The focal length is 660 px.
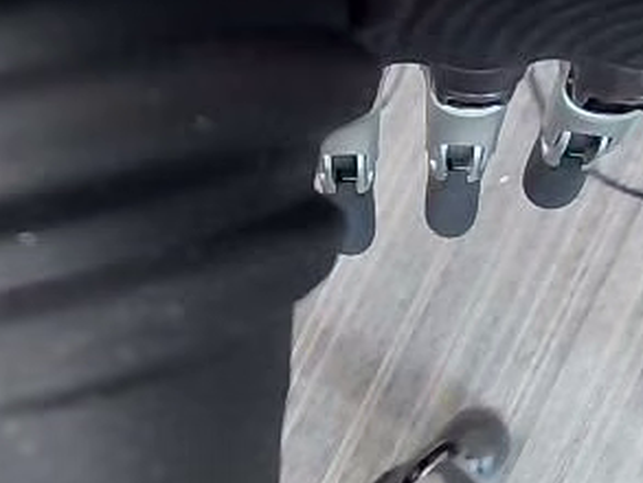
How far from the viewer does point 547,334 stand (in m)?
0.587

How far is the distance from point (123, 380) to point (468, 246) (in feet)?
1.857

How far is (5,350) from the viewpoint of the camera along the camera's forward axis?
0.171 feet

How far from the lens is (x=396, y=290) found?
1.990 ft

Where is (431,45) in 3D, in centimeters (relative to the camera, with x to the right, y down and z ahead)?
(1.5, -2.7, 9.3)

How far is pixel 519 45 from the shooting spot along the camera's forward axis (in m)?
0.098

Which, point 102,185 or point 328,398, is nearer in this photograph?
point 102,185

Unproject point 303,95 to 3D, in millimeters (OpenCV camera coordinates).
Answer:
(-2, -13, 61)

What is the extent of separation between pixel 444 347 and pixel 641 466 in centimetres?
19.7

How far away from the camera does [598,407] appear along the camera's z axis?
0.578 meters

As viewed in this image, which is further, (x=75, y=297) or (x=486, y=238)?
(x=486, y=238)

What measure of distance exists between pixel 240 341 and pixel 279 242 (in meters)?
0.010

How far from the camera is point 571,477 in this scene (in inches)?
22.65

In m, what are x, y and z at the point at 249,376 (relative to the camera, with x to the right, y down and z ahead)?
(-0.007, 0.014, 0.066)

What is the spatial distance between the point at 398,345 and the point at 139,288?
562mm

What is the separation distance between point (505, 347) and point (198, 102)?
22.63 inches

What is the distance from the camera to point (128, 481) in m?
0.060

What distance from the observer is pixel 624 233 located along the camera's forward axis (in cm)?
58.8

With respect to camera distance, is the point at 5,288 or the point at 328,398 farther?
the point at 328,398

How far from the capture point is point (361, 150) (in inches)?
6.41
